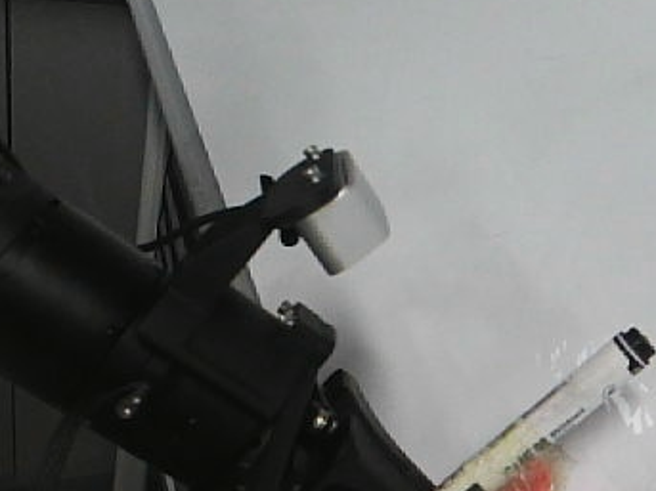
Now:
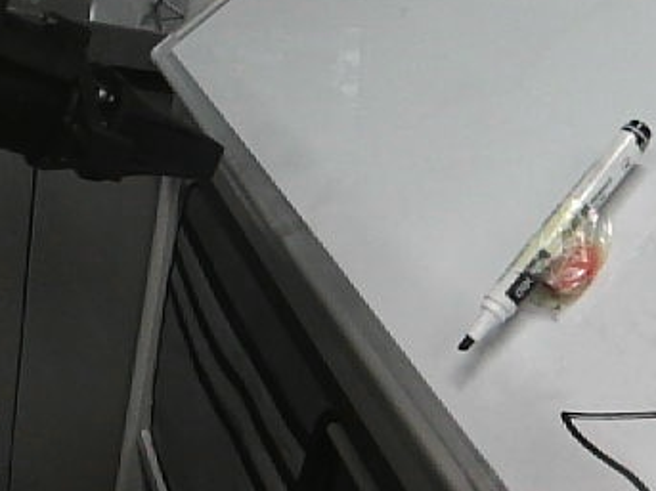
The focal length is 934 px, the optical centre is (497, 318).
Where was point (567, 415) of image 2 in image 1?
out of view
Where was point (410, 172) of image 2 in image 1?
[384, 278]
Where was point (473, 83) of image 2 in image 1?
[469, 157]
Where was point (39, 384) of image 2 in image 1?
hidden
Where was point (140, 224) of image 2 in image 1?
[130, 154]
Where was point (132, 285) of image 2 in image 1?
[126, 215]
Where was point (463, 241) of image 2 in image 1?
[432, 412]
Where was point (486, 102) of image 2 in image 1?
[481, 195]
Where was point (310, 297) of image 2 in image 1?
hidden
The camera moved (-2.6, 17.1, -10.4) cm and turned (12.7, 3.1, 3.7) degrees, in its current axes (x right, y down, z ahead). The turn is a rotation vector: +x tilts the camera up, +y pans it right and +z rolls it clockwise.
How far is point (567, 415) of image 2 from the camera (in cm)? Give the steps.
In image 1: out of view, so can't triangulate
Depth by eye: about 38.3 cm
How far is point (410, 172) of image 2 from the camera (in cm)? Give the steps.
In image 1: (384, 278)
Lens distortion: small
With the camera's turn undone = (384, 278) rotated by (-12.7, -3.1, -3.7) degrees = (334, 497)
Parallax in y = 497 - 172 = 325 px
Pixels from centre = 497 - 318 = 179 px
Depth = (focal length * move down - pixels from centre * move ahead) / parallax = (934 * 17.1 - 179 * (-10.4)) / 325 = (15971.4 - (-1861.6)) / 325 = 17833 / 325 = 54.9 cm
